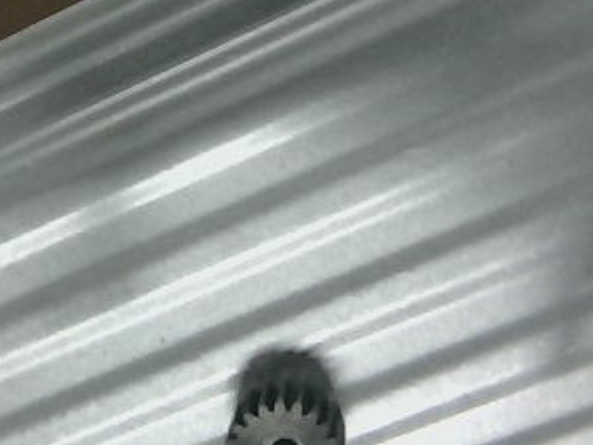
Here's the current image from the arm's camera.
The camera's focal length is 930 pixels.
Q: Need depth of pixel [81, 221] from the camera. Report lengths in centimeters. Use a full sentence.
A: Relative to the camera, pixel [81, 221] sits at a depth of 17.1 cm.
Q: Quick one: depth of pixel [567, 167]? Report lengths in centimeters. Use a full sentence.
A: The range from the camera to pixel [567, 167] is 16.5 cm.
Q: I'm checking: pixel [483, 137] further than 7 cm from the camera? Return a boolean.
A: true
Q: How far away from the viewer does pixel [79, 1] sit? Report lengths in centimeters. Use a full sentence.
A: Pixel [79, 1] has a depth from the camera of 16.3 cm.
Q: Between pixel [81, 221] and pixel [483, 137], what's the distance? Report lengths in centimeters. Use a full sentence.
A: Pixel [81, 221] and pixel [483, 137] are 7.4 cm apart.
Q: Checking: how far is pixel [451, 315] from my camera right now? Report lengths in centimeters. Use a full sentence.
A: The depth of pixel [451, 315] is 17.3 cm.
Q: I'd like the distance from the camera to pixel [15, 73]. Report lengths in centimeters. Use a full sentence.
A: Looking through the camera, pixel [15, 73] is about 16.1 cm away.
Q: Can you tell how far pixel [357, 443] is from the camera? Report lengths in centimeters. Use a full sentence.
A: From the look of it, pixel [357, 443] is 18.0 cm from the camera.
